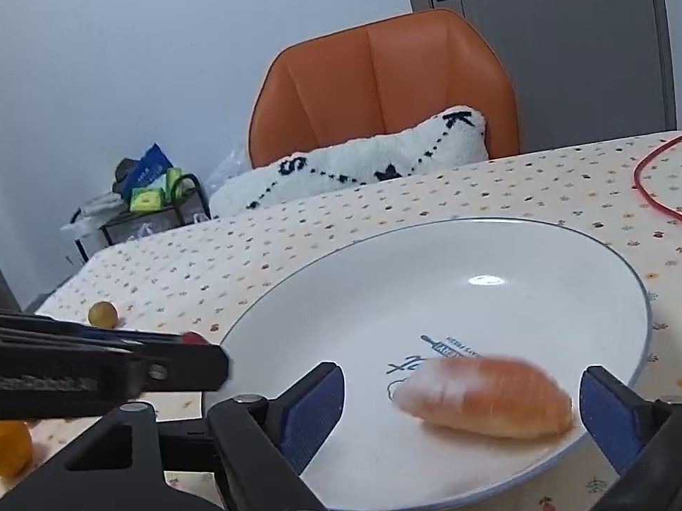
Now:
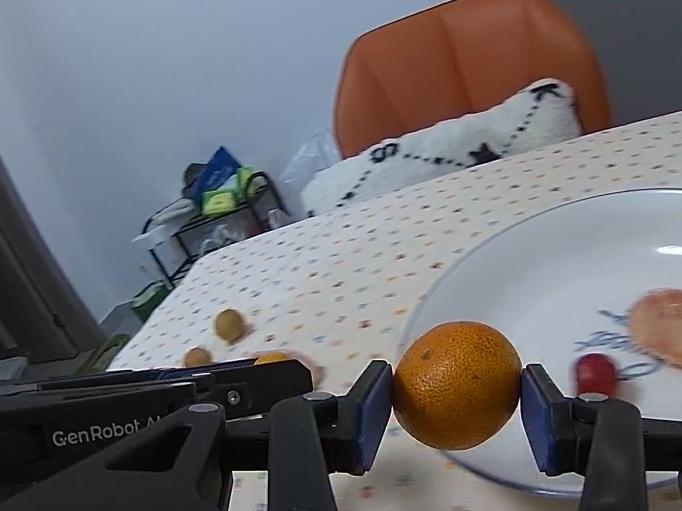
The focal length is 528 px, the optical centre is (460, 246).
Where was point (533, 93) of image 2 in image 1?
[445, 119]
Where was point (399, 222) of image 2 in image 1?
[275, 233]
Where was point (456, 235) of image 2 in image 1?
[319, 251]
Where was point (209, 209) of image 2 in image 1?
[136, 206]
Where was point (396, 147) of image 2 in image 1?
[303, 161]
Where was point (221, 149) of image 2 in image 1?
[154, 147]
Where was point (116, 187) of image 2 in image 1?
[50, 174]
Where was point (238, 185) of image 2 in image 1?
[167, 185]
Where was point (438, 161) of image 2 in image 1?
[342, 179]
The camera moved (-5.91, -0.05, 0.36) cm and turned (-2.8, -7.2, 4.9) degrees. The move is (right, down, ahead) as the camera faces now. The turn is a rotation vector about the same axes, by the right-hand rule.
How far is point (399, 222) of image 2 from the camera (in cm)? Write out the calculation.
In image 1: (275, 233)
Lens distortion: too large to triangulate
Depth ≈ 49.5 cm
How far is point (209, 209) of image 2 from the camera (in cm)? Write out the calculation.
In image 1: (136, 206)
Lens distortion: too large to triangulate
Depth ≈ 191.8 cm
